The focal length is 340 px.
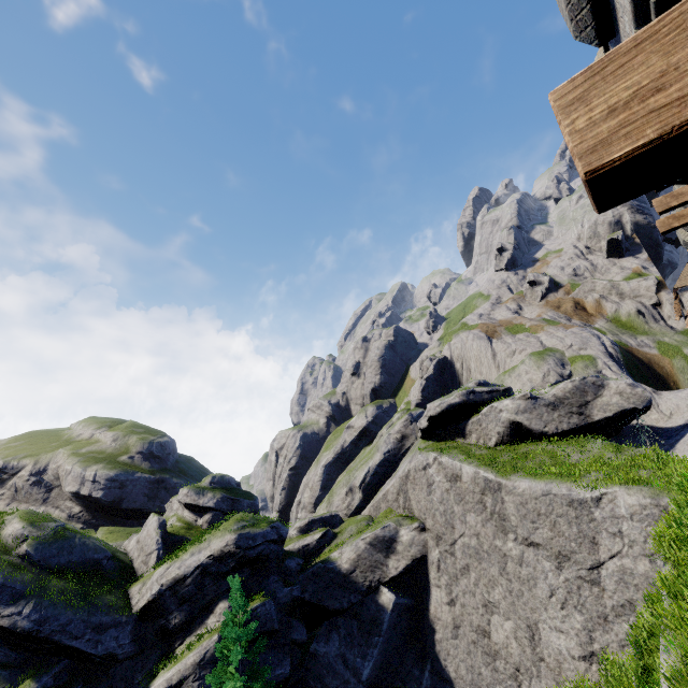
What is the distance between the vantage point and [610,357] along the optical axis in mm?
43875

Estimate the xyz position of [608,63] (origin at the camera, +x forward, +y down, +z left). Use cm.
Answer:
(137, -111, -105)

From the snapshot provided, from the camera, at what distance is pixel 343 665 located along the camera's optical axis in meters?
27.4

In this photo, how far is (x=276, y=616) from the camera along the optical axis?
25859 millimetres

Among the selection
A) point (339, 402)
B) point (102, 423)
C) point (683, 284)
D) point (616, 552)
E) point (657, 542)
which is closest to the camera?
point (657, 542)

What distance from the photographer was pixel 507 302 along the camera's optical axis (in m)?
72.2

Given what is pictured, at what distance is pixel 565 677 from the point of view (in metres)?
19.0

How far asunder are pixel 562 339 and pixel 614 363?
8.28m

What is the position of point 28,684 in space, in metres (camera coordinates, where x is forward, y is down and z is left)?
(22.50, 22.25, 20.64)

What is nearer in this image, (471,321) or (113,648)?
(113,648)

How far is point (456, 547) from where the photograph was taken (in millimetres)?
27031

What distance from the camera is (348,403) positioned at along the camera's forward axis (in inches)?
3063

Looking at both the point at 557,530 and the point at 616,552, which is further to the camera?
the point at 557,530

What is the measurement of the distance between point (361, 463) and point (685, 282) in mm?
41263

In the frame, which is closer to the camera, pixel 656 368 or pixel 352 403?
pixel 656 368

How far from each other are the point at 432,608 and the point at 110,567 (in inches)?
1078

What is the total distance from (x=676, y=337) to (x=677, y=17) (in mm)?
66877

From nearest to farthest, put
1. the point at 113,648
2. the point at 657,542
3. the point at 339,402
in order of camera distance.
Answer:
the point at 657,542 → the point at 113,648 → the point at 339,402

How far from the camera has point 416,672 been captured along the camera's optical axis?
28.2m

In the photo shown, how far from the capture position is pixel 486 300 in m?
78.3

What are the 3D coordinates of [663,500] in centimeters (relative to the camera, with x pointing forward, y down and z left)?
(1680, 764, -1562)

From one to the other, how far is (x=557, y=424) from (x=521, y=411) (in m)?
2.97

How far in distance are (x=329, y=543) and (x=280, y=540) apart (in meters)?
6.95
